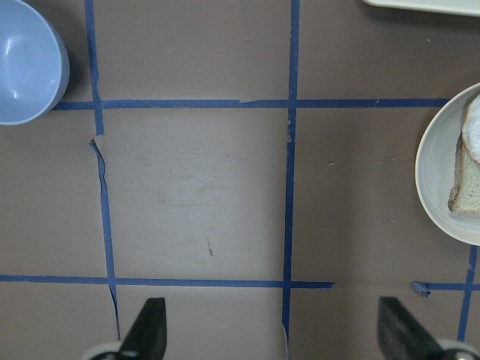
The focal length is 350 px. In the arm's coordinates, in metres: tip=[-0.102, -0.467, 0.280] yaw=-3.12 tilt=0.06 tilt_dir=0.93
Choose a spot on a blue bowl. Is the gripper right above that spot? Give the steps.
Blue bowl: at (34, 58)
Where the gripper would land: (261, 190)
Offset right in the picture: about -0.269 m
Offset up in the picture: about 0.167 m
Picture right, in the arm's axes = (cos(yaw), sin(yaw)) = (cos(-3.12), sin(-3.12)) = (-1.000, -0.022)
Picture up, in the arm's axes = (-sin(yaw), cos(yaw)) = (0.022, -1.000)
Move = offset right * picture right + offset up * picture up = -0.269 * (-1.000, -0.022) + 0.167 * (0.022, -1.000) = (0.273, -0.161) m
Goal = tip + move = (-0.102, -0.467) + (0.273, -0.161) = (0.171, -0.628) m
Length of the move = sqrt(0.273^2 + (-0.161)^2) = 0.317 m
Lined up (within 0.02 m)? 0.317 >= 0.02, so no
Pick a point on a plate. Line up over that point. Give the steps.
Plate: at (436, 154)
Where the gripper would land: (261, 190)
Offset right in the picture: about 0.211 m
Offset up in the picture: about 0.043 m
Picture right, in the arm's axes = (cos(yaw), sin(yaw)) = (cos(-3.12), sin(-3.12)) = (-1.000, -0.022)
Picture up, in the arm's axes = (-sin(yaw), cos(yaw)) = (0.022, -1.000)
Move = offset right * picture right + offset up * picture up = 0.211 * (-1.000, -0.022) + 0.043 * (0.022, -1.000) = (-0.210, -0.048) m
Goal = tip + move = (-0.102, -0.467) + (-0.210, -0.048) = (-0.312, -0.515) m
Length of the move = sqrt((-0.210)^2 + (-0.048)^2) = 0.215 m
Lined up before the move (within 0.02 m)? 0.215 >= 0.02, so no
